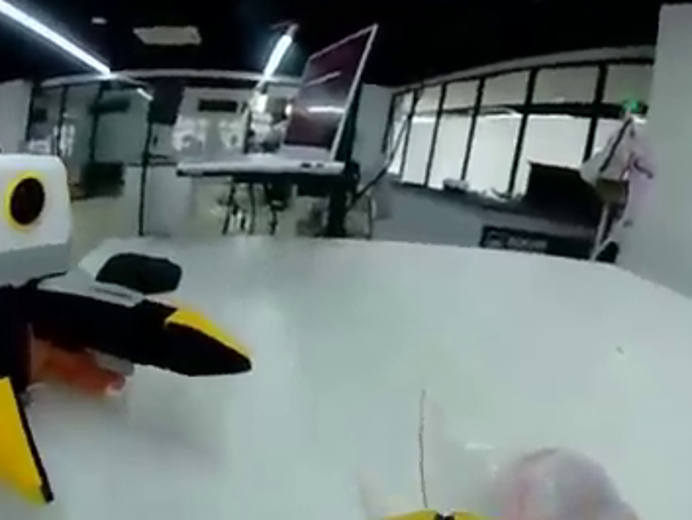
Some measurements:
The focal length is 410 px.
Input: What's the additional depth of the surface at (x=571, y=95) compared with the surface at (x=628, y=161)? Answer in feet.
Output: That's about 4.9 feet.
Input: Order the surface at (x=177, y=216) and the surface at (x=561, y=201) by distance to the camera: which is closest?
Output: The nearer one is the surface at (x=561, y=201).
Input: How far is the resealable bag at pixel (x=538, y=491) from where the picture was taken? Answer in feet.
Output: Maybe 0.6 feet.
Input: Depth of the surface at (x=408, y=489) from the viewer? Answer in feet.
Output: Depth: 0.6 feet.
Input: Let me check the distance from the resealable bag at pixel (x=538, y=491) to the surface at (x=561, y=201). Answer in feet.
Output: Estimated: 11.8 feet.
